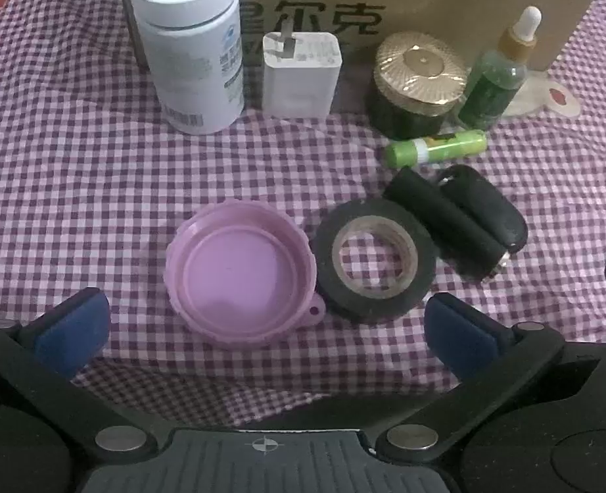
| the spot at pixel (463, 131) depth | 0.28 metres |
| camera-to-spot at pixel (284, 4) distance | 0.26 metres |
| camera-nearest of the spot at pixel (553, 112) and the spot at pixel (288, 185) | the spot at pixel (288, 185) |
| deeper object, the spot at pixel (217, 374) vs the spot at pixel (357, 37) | the spot at pixel (357, 37) |
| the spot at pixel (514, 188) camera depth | 0.29 metres |
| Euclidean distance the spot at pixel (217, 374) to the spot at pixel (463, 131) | 0.20 metres |
